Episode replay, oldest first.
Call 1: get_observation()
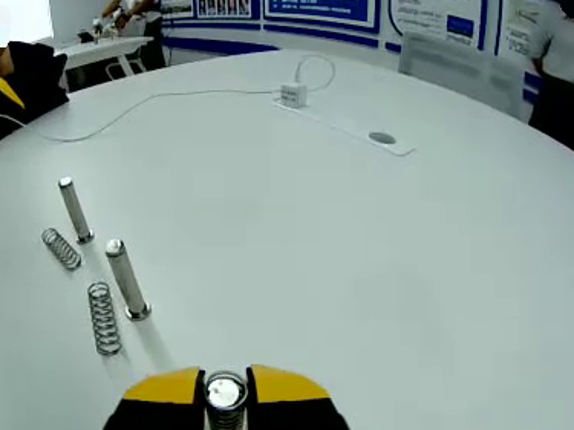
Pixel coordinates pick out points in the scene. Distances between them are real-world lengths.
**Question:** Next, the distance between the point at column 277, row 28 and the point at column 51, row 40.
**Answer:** approximately 122.3 inches

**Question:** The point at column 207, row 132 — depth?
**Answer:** approximately 16.6 inches

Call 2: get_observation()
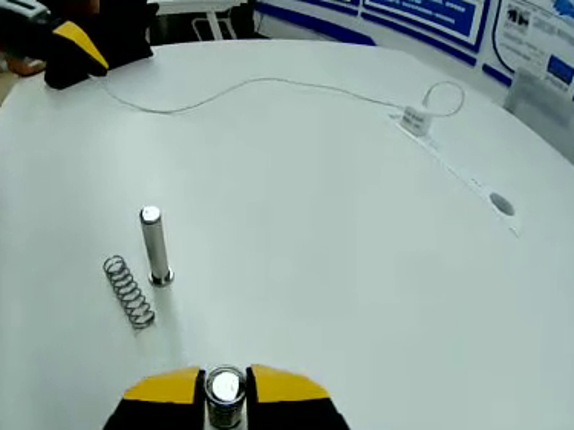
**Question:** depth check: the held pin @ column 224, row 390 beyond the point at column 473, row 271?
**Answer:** no

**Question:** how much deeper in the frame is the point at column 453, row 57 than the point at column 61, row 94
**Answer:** approximately 58.4 inches

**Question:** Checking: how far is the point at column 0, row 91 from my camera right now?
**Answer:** approximately 89.8 inches

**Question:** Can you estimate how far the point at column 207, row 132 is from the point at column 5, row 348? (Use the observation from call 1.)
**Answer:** approximately 14.1 inches

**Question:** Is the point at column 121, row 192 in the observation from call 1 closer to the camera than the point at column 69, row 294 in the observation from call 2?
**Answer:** no

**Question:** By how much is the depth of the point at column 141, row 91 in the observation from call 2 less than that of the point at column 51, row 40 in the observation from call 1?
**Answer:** 101.1 inches

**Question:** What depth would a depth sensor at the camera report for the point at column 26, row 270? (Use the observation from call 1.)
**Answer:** approximately 7.7 inches

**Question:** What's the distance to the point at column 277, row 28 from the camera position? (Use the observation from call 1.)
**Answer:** approximately 101.8 inches

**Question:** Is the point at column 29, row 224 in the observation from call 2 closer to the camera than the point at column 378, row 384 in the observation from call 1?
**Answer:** no

